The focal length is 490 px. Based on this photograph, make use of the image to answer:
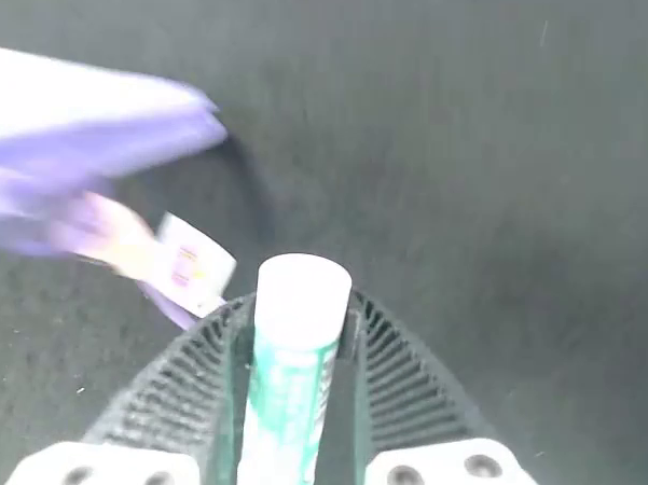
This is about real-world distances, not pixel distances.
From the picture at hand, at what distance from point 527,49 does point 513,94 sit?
0.028 meters

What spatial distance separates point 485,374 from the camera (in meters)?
0.252

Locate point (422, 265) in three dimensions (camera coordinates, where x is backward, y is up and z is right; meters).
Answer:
(-0.262, -0.012, 0.053)

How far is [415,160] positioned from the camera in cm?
27.1

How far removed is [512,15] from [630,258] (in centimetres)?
14.7

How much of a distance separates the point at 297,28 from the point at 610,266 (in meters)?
0.217

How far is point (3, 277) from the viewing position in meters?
0.280

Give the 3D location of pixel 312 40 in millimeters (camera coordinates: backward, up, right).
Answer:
(-285, 118, -7)

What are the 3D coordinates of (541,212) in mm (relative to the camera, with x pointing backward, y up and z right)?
(-261, 16, 115)

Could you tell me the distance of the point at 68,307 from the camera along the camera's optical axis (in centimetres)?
27.4

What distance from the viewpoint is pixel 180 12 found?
296 millimetres

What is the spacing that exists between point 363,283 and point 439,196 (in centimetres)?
6.3

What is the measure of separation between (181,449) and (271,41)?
0.257 meters

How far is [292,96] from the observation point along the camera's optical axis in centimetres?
28.2

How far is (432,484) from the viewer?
76 mm

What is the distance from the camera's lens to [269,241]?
0.270 m

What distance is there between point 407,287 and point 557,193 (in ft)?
0.310

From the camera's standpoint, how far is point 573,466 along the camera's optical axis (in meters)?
0.241
